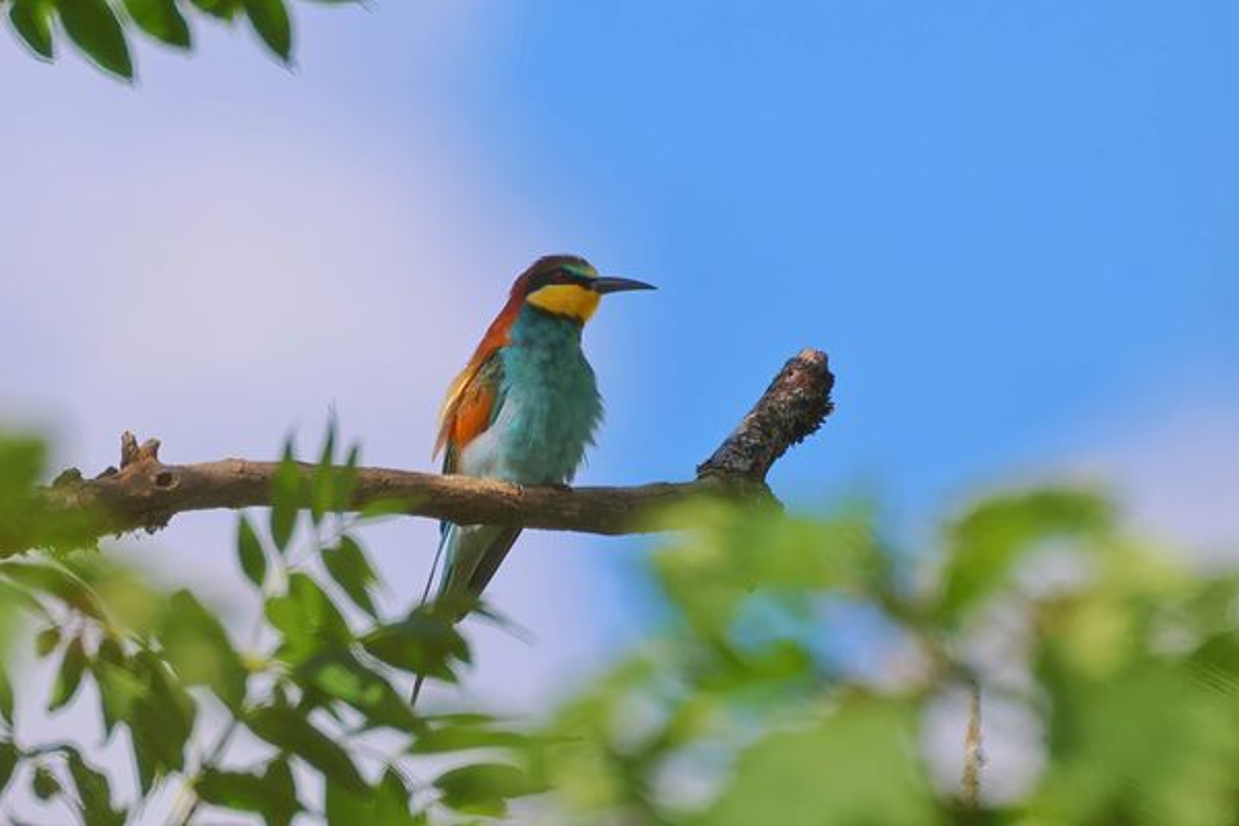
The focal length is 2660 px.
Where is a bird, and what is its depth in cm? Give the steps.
Pixel: (519, 411)
Edge pixels: (411, 701), (577, 259)
Span in pixels = √((577 - 411)² + (701 - 259)²) = 472 px
True span ≈ 23.8 cm
Depth = focal length × true span / span in pixels = 2660 × 23.8 / 472 = 134.1 cm
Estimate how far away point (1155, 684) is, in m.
0.536
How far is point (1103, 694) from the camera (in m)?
0.536
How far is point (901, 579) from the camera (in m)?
0.544
